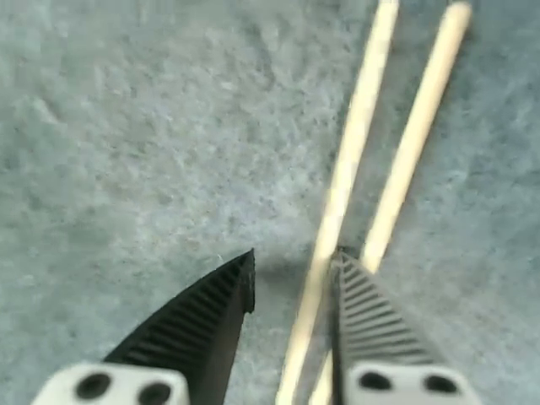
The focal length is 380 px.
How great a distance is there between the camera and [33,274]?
13.0 centimetres

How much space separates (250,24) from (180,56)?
2.0 cm

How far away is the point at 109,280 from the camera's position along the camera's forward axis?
0.421ft

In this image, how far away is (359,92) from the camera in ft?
0.315

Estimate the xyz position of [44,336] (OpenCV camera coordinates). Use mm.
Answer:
(-84, 50, 141)

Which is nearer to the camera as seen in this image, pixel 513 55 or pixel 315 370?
pixel 513 55

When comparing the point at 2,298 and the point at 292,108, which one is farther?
the point at 2,298

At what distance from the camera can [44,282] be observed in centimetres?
13.1

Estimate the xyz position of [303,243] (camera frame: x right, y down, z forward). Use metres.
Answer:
(0.010, 0.013, 0.116)

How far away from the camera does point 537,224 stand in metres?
0.107

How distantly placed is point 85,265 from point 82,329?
2.9cm

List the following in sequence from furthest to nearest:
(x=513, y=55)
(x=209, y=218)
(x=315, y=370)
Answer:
(x=315, y=370)
(x=209, y=218)
(x=513, y=55)

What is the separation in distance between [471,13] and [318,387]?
0.124 metres

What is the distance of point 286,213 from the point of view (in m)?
0.112

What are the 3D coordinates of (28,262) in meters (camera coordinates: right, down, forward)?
(-0.081, 0.020, 0.128)

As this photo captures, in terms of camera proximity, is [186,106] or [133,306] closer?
[186,106]

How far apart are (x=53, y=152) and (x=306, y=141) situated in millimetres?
73

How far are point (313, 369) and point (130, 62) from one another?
0.115m

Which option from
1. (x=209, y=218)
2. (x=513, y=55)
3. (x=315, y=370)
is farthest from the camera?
(x=315, y=370)

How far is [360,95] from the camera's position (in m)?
0.096

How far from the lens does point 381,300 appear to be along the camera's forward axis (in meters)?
0.098

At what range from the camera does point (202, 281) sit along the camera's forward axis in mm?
107
